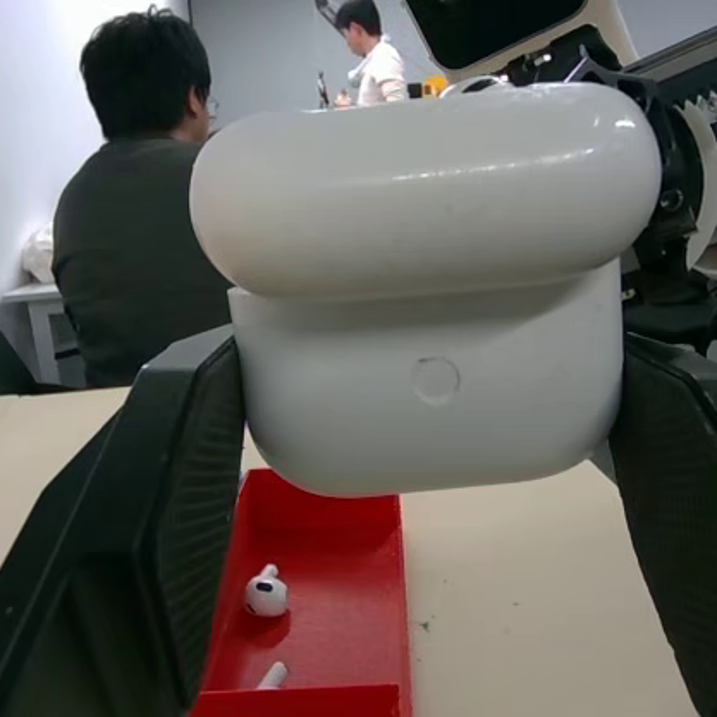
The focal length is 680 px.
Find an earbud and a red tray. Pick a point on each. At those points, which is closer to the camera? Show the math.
Earbud: at (267, 595), depth ~ 30.7 cm
Red tray: at (355, 563), depth ~ 34.4 cm
Depths: 30.7 < 34.4
Closer: earbud
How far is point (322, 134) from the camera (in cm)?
7.8
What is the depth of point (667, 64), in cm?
14.9
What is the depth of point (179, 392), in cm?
7.6
